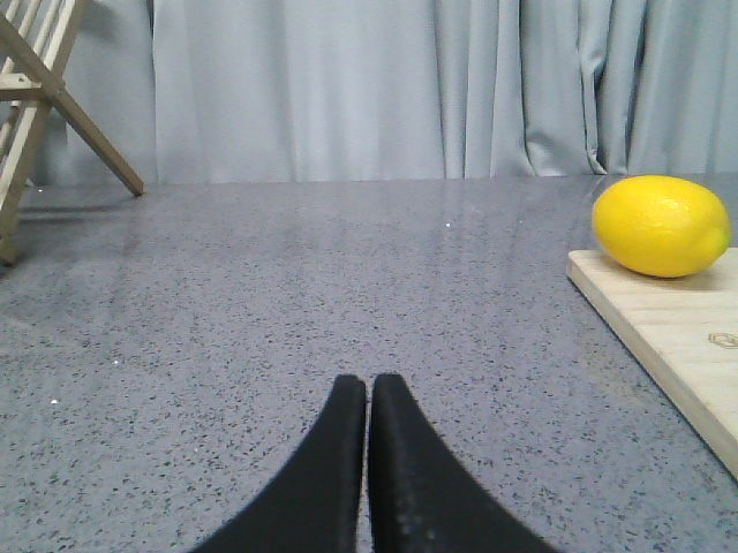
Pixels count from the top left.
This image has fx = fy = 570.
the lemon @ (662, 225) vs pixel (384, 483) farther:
The lemon @ (662, 225).
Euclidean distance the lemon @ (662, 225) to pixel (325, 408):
311 millimetres.
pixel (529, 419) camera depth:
271 millimetres.
